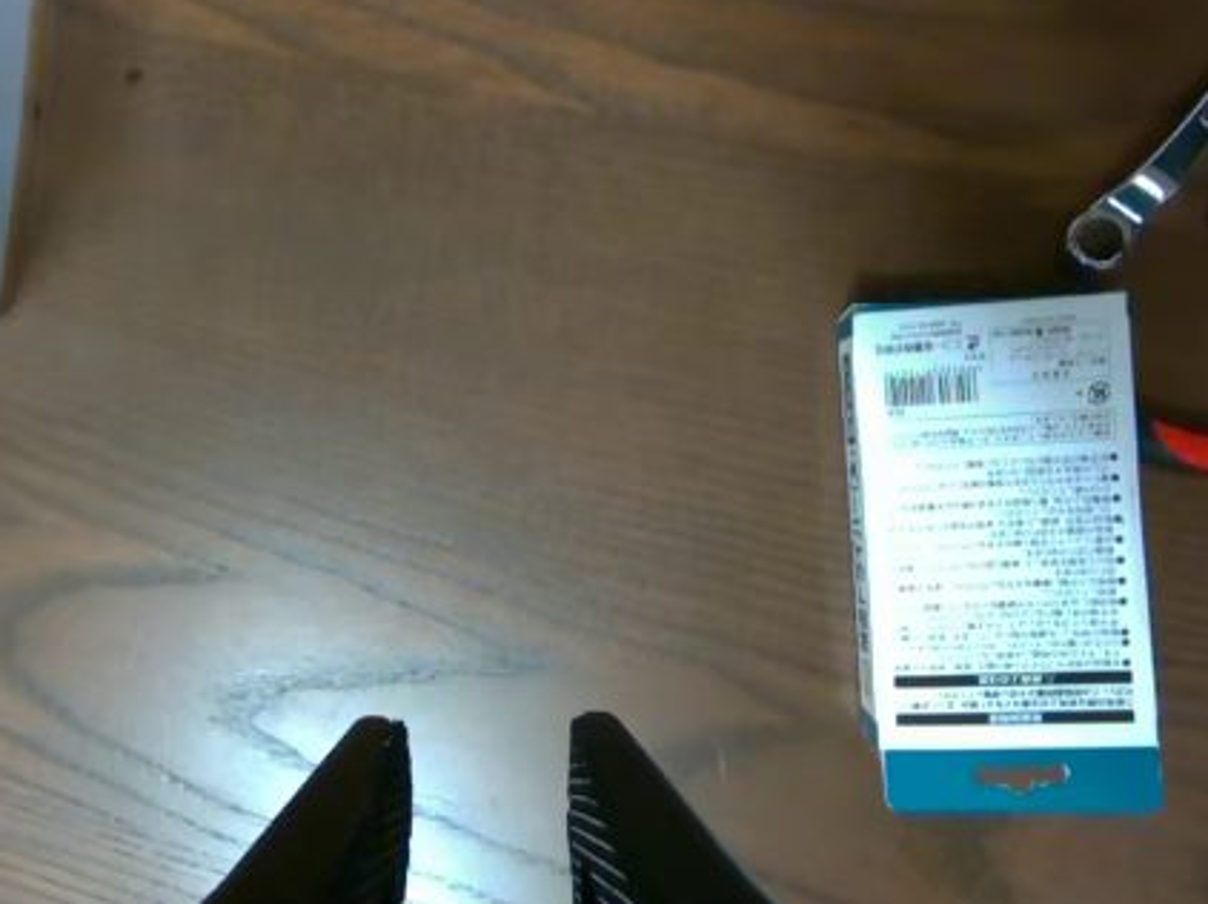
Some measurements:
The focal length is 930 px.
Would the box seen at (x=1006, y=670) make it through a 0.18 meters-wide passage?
yes

